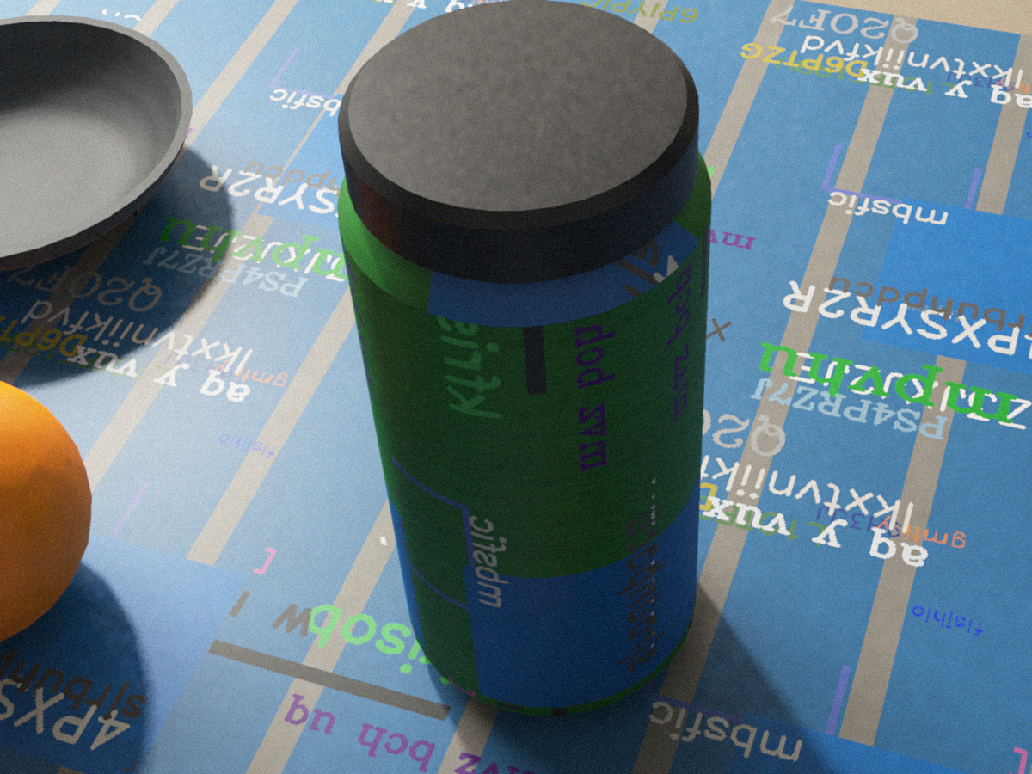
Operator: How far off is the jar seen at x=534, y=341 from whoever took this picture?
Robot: 10 in
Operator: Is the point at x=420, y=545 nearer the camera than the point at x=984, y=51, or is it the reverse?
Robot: The point at x=420, y=545
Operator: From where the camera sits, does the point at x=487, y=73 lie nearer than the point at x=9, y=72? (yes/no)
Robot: Yes
